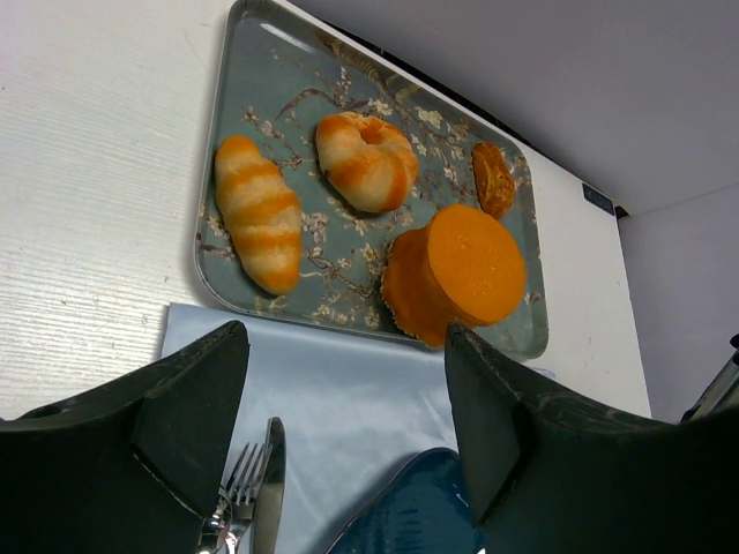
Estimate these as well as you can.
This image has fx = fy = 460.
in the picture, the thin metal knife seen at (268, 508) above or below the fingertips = below
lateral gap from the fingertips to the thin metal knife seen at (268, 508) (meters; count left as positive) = 0.061
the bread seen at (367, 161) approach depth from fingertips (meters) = 0.261
